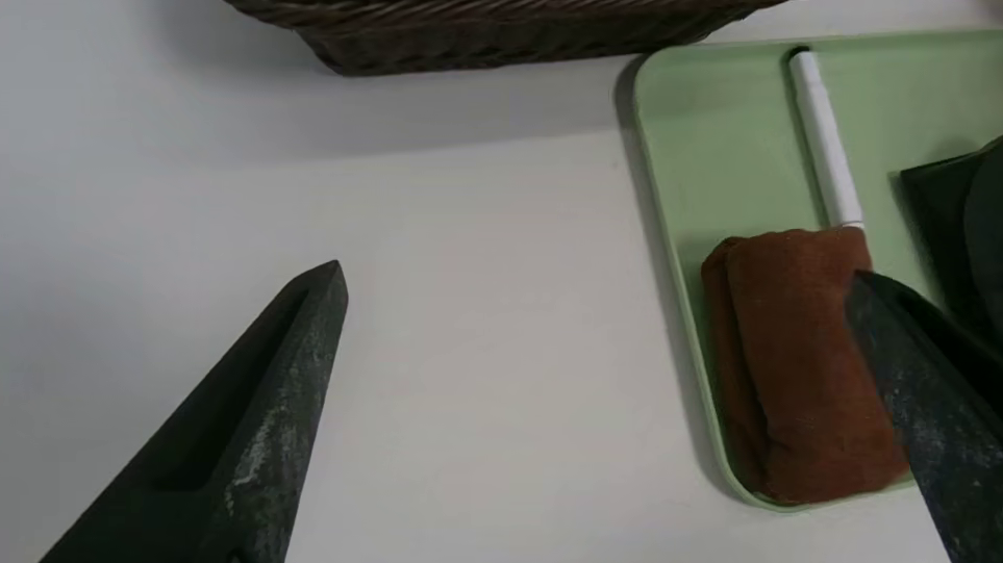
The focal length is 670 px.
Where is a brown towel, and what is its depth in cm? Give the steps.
Location: (808, 432)
Edge pixels: (776, 233), (824, 500)
Span in pixels = √((824 − 776)² + (500 − 233)²) = 271 px
True span ≈ 12.5 cm
Distance from the camera = focal length × true span / span in pixels = 670 × 12.5 / 271 = 30.9 cm
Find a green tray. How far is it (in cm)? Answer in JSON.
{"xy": [933, 92], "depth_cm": 42.7}
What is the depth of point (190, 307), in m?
0.326
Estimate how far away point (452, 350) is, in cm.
33.9
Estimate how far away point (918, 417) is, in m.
0.101
